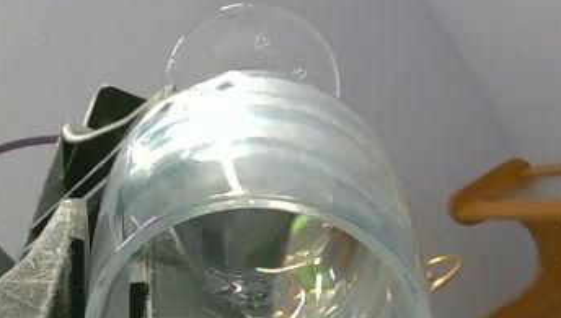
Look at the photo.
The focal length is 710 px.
What depth would a depth sensor at the camera report for the spot at x=295, y=4, in millimetres? Return JSON.
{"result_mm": 963}
How much extra distance from the camera does the spot at x=439, y=4 have compared with the spot at x=372, y=180, in millimetres? Return JSON.
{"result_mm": 830}
Which is the more distant of the spot at x=72, y=248 and the spot at x=44, y=7? Return JSON.
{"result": "spot at x=44, y=7"}
Need depth of the spot at x=403, y=258 from the camera. In millimetres, please. Return JSON.
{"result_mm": 145}
